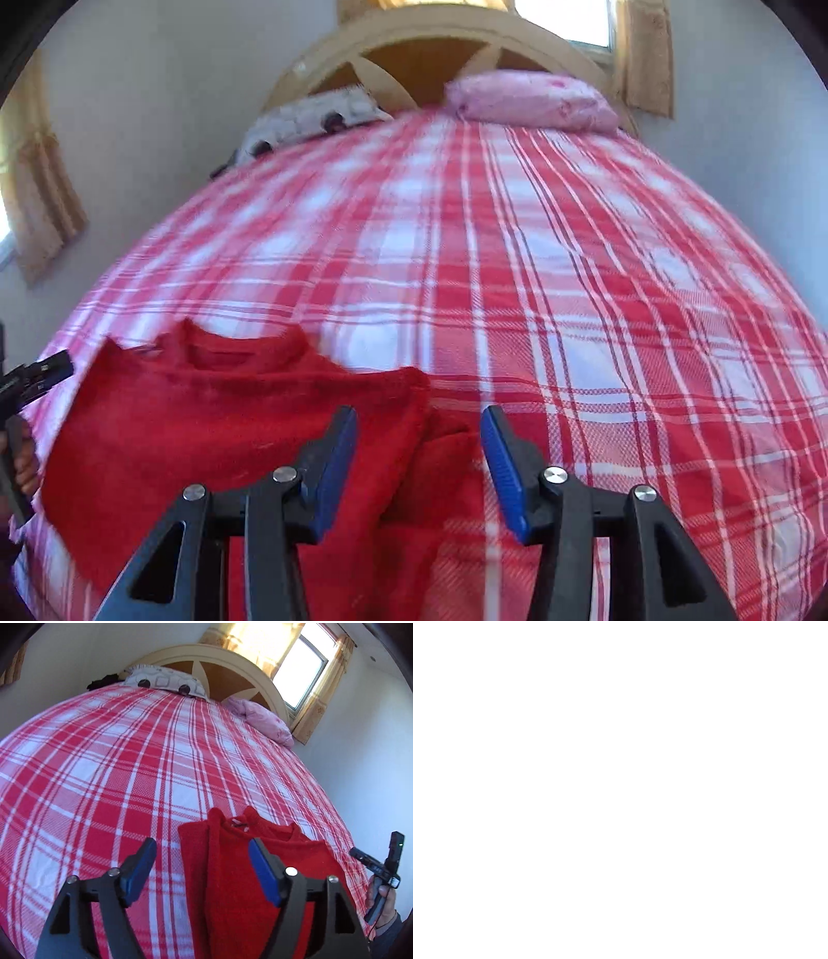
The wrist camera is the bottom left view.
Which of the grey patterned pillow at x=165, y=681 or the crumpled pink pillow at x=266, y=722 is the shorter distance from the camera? The grey patterned pillow is in front.
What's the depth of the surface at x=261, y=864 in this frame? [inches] Estimated at 3.3 inches.
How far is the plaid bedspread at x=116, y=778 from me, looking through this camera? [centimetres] Maybe 21.0 centimetres.
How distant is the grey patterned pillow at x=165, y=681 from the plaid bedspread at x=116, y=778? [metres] Around 0.912 metres, point to point.
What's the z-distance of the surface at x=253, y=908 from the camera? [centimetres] The surface at x=253, y=908 sits about 13.2 centimetres away.
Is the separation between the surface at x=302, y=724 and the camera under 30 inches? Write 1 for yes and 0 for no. 0
